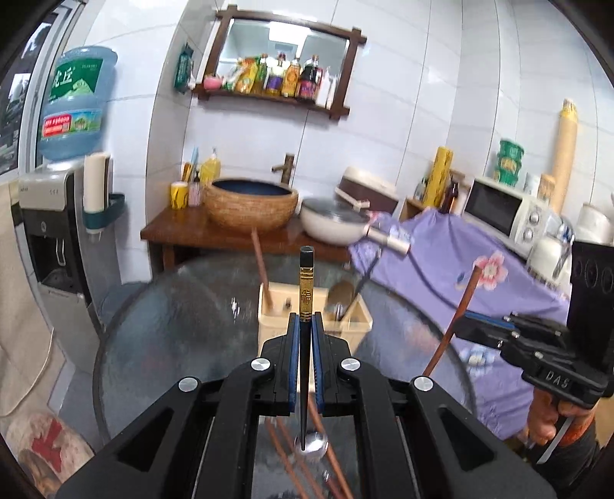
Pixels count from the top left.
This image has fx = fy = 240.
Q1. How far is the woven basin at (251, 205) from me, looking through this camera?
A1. Looking through the camera, the woven basin at (251, 205) is about 761 millimeters away.

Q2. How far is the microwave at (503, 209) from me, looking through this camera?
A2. Looking through the camera, the microwave at (503, 209) is about 749 millimeters away.

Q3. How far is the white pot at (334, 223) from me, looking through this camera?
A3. Looking through the camera, the white pot at (334, 223) is about 825 millimeters away.

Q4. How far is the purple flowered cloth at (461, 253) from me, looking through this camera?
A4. Looking through the camera, the purple flowered cloth at (461, 253) is about 858 millimeters away.

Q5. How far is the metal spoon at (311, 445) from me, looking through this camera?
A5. Looking through the camera, the metal spoon at (311, 445) is about 235 millimeters away.

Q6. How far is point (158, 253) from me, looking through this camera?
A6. Looking through the camera, point (158, 253) is about 862 millimeters away.

